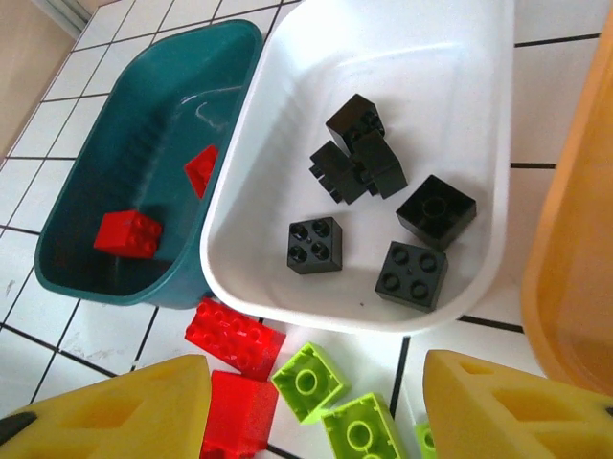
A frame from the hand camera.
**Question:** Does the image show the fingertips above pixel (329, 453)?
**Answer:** yes

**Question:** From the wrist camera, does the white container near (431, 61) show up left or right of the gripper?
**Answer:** right

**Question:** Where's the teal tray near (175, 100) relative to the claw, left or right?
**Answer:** left

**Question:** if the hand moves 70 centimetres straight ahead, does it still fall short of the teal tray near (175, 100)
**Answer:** no

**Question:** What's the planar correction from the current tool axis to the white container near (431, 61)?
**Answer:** 9.3 centimetres right, 6.2 centimetres up

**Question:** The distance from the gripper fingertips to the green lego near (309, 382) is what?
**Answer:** approximately 13.2 centimetres

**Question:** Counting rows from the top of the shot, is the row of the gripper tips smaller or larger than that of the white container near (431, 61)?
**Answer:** larger

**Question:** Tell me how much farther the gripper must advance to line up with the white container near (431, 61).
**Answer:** approximately 24.8 centimetres

